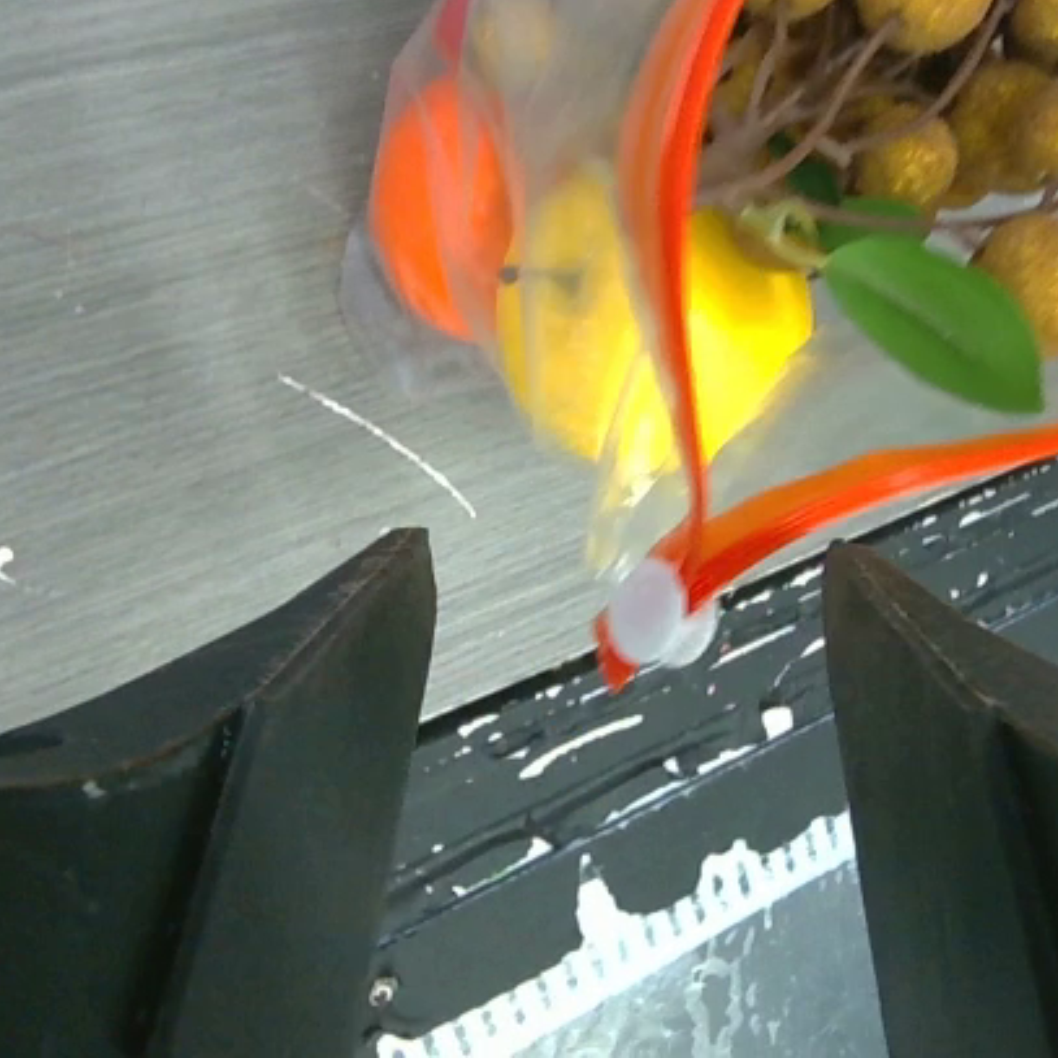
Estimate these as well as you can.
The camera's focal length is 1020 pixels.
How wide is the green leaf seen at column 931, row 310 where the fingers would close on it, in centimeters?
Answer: About 2.1 centimeters, judging by the image.
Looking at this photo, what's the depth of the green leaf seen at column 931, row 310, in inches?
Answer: I'd say 7.0 inches.
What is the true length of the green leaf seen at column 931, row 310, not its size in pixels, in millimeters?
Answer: 41 millimeters.
